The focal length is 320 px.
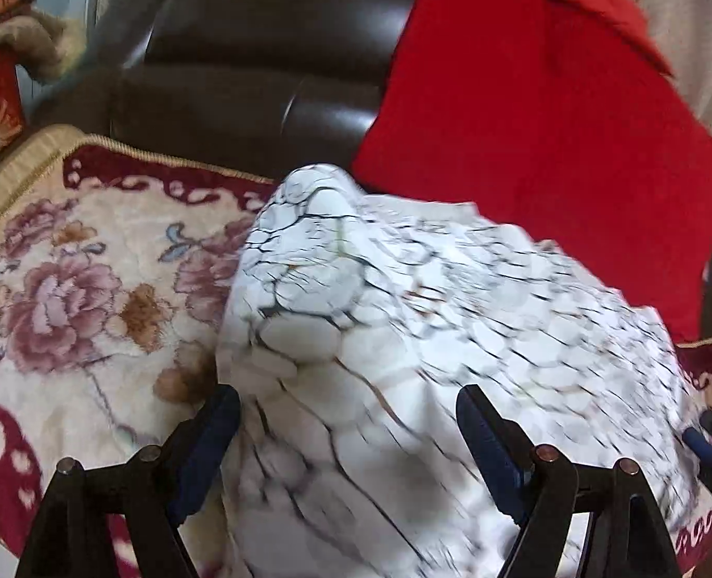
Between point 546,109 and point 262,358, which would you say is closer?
point 262,358

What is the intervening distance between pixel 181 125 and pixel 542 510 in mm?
512

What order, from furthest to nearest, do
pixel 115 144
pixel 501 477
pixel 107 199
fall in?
1. pixel 115 144
2. pixel 107 199
3. pixel 501 477

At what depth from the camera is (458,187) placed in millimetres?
377

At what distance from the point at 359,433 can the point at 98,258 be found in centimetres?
28.7

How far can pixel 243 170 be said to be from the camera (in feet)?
1.24

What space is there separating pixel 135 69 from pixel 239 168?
327mm

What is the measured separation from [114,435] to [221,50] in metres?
0.52

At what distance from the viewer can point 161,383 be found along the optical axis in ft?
0.58

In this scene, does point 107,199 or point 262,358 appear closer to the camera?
point 262,358

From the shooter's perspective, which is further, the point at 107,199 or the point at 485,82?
the point at 485,82

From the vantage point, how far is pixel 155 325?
0.20 m

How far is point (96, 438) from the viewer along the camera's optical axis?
0.14 meters

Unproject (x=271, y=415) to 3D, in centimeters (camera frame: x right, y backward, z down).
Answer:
(-3.0, -10.6, 4.5)

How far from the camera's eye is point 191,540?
0.364 feet

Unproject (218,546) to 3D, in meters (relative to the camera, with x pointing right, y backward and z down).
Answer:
(-0.071, -0.115, 0.134)

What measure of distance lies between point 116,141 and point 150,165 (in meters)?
0.13

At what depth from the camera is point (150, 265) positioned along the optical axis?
0.24 m

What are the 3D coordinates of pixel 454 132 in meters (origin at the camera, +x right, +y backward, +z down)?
(0.126, -0.359, -0.200)

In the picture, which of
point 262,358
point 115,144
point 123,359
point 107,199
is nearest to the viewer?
point 262,358

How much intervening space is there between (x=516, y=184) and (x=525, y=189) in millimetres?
17

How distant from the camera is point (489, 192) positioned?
0.38 meters

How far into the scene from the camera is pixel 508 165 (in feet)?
1.23
